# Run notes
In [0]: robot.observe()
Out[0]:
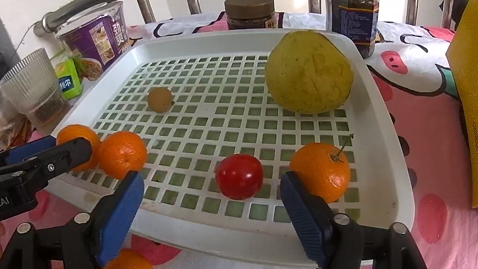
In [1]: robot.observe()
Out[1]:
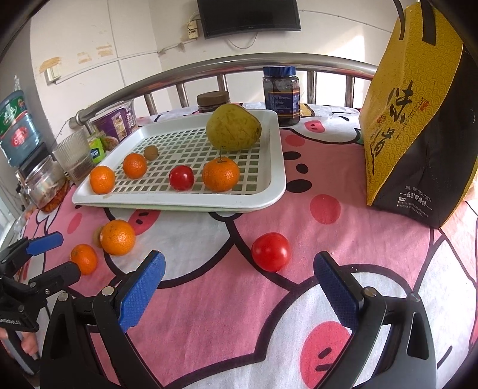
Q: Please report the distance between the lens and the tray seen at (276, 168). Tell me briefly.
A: About 18 centimeters from the camera.
